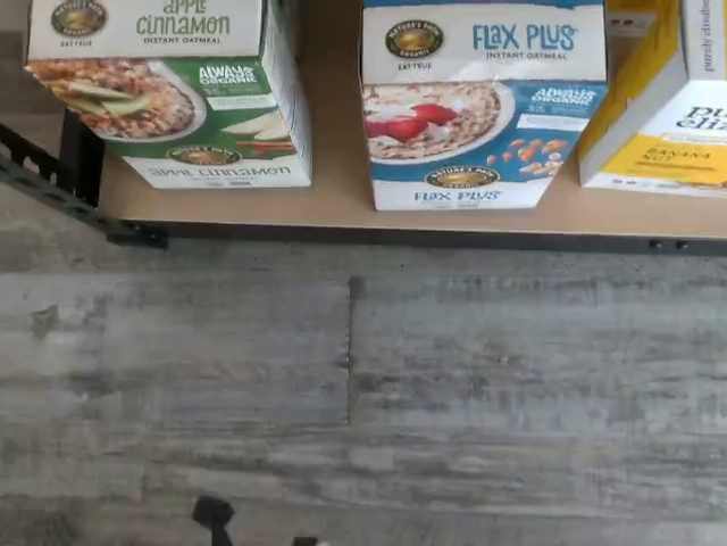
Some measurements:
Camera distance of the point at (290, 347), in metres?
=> 0.611 m or so.
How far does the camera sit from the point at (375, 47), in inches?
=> Around 13.7 in.
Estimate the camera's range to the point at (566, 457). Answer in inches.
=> 23.0 in from the camera.
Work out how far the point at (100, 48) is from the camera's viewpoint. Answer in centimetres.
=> Roughly 35.5 cm from the viewpoint.
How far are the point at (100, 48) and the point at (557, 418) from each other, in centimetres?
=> I get 44.6 cm.
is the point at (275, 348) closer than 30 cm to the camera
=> No
